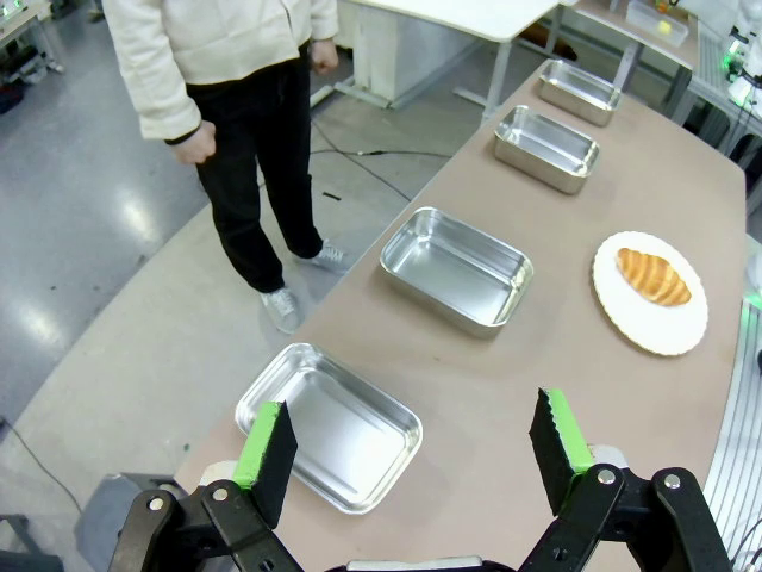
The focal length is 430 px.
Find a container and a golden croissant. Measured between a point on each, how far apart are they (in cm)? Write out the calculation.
Container: at (458, 271), depth ≈ 59.7 cm
Golden croissant: at (649, 273), depth ≈ 57.2 cm
Gap in the image plane ≈ 30.1 cm
Depth gap = 59.7 - 57.2 = 2.5 cm
Straight-line distance = sqrt(gap in the image plane^2 + depth gap^2) = sqrt(30.1^2 + 2.5^2) = 30.2 cm
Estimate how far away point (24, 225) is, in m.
1.83
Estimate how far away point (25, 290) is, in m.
1.62
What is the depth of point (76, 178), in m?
2.00
